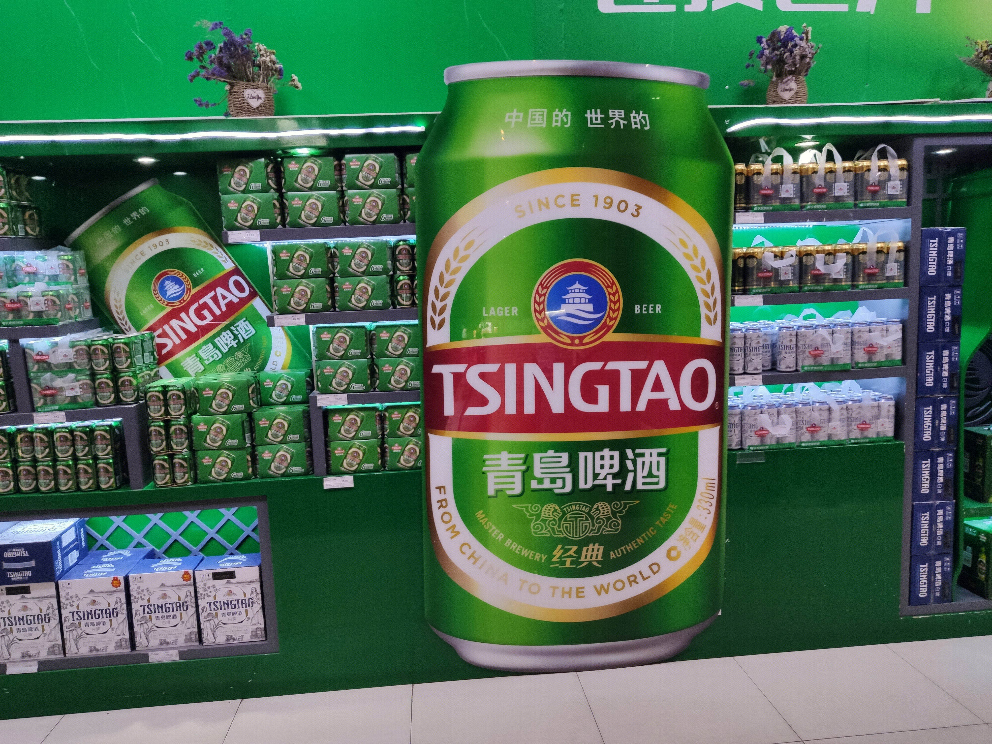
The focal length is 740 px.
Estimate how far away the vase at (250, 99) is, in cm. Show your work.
Opposite edges: (227, 99), (273, 99)
True size ≈ 15.8 cm
Apparent size = 273 - 227 = 46 px
Distance = focal length × true size / apparent size = 740 × 15.8 / 46 = 254.2 cm
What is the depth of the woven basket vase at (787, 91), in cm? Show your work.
Opposite edges: (766, 90), (807, 90)
True size ≈ 14.7 cm
Apparent size = 807 - 766 = 41 px
Distance = focal length × true size / apparent size = 740 × 14.7 / 41 = 265.3 cm
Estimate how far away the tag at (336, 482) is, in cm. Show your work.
Opposite edges: (323, 483), (353, 481)
True size ≈ 10.7 cm
Apparent size = √((353 - 323)² + (483 - 481)²) = 30 px
Distance = focal length × true size / apparent size = 740 × 10.7 / 30 = 263.9 cm
